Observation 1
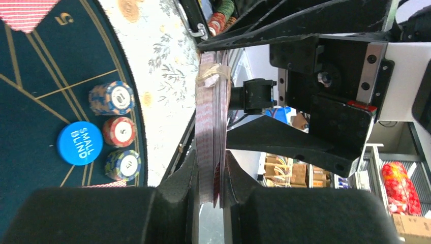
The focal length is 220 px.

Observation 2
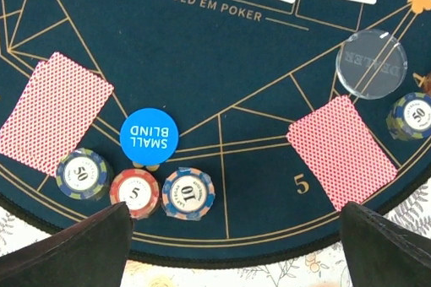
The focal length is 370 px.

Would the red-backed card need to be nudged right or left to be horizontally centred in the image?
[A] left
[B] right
A
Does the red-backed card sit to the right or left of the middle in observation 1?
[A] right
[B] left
B
